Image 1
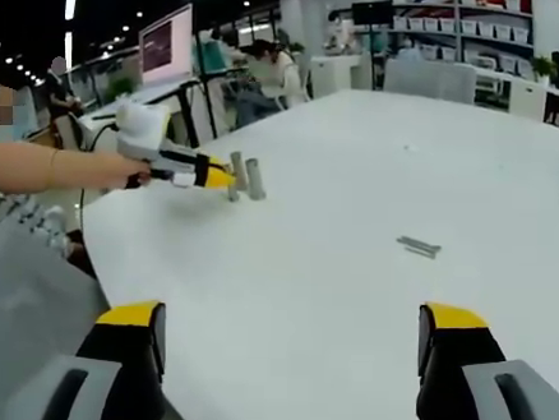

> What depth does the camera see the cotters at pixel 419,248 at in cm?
~29.2 cm
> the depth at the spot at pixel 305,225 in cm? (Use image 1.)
~36.3 cm
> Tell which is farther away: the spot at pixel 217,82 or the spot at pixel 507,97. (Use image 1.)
the spot at pixel 507,97
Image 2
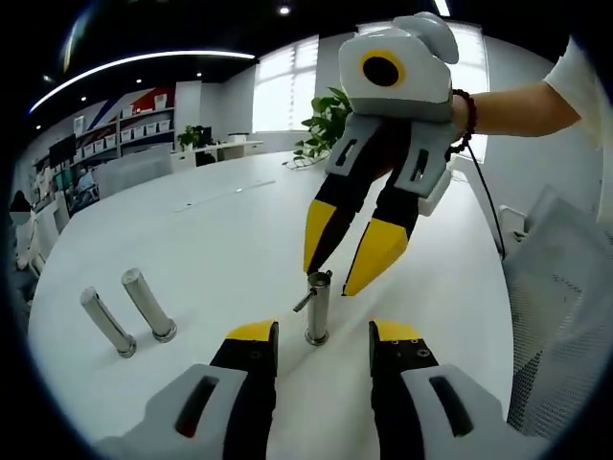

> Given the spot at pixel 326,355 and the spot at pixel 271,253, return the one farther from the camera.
the spot at pixel 271,253
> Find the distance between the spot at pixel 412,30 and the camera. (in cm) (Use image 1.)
~377.2 cm
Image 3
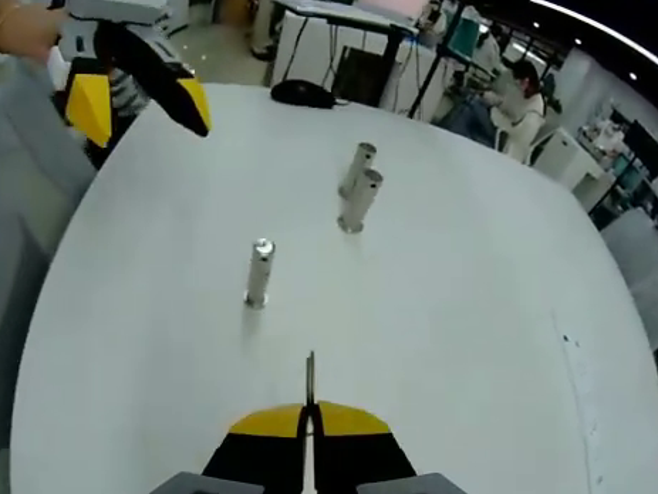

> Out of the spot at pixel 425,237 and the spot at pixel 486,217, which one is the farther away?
the spot at pixel 486,217
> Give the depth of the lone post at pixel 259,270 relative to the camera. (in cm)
~18.5 cm
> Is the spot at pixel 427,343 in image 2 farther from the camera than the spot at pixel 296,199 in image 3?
no
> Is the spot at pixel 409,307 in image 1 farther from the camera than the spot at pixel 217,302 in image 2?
yes
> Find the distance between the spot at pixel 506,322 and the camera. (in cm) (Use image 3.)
~28.6 cm
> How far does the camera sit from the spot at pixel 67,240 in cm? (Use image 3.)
~19.7 cm
